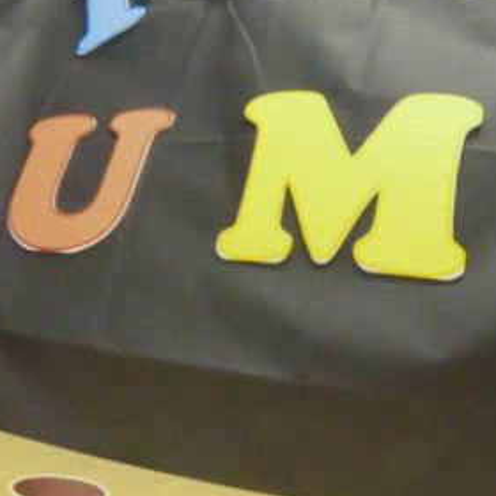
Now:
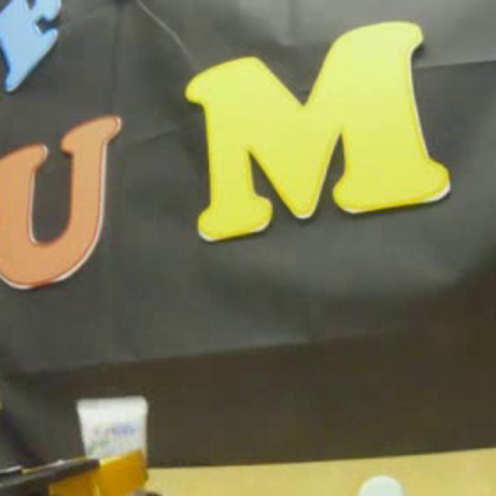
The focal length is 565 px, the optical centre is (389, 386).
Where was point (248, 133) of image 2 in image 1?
[292, 166]
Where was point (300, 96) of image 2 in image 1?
[351, 145]
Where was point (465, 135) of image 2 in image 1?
[491, 224]
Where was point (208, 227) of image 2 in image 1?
[225, 245]
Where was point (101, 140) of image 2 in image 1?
[150, 130]
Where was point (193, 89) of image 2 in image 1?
[253, 108]
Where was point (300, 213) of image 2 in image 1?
[317, 257]
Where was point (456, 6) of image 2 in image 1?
out of view
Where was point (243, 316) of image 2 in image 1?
[233, 341]
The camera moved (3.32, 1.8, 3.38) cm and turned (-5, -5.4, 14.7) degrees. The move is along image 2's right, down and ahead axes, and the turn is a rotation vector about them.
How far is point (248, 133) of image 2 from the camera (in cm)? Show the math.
In image 1: (292, 166)
Lens distortion: too large to triangulate
Depth by eye ≈ 70.5 cm
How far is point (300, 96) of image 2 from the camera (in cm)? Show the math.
In image 1: (351, 145)
Lens distortion: too large to triangulate
Depth by eye ≈ 67.6 cm
